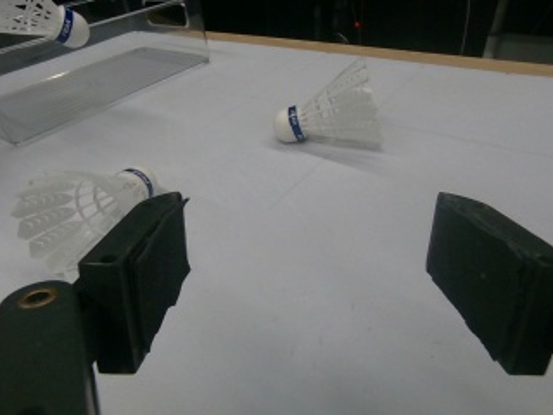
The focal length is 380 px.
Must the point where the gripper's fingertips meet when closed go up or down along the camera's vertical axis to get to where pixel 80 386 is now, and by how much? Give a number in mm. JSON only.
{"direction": "down", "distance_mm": 16}

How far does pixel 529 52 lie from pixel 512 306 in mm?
1643

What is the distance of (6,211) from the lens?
25.4 cm

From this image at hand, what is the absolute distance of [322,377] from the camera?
0.144 metres

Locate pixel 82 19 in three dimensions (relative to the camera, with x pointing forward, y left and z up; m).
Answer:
(0.279, 0.145, 0.140)

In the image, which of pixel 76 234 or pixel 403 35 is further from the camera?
pixel 403 35

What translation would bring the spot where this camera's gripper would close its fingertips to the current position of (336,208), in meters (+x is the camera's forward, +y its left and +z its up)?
(0.112, -0.026, 0.006)

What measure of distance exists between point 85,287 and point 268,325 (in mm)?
109

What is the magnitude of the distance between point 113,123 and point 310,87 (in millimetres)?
194

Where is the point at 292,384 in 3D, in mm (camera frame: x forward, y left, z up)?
(143, -6, -68)

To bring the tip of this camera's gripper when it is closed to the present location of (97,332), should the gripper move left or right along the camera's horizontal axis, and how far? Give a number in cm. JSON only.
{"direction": "left", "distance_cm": 4.2}

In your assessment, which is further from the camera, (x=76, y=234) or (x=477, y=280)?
(x=76, y=234)

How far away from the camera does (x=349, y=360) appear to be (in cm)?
14.8

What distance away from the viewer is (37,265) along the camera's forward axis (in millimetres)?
210

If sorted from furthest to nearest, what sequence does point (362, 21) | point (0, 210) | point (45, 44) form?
point (362, 21), point (45, 44), point (0, 210)

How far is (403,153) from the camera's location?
0.265 m

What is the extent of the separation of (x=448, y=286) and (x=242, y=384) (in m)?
0.090

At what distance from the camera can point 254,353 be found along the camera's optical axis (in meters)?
0.155

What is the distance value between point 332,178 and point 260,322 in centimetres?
11.6

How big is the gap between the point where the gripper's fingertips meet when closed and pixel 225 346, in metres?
0.077

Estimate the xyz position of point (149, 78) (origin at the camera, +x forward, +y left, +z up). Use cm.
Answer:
(41.7, 14.1, 14.3)

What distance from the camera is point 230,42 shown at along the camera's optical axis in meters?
0.543

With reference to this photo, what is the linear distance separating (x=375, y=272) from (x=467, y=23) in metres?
1.594

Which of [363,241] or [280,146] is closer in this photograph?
[363,241]

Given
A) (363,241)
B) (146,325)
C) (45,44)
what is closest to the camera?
(146,325)

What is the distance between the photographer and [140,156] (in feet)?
0.977

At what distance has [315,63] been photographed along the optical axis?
17.16 inches
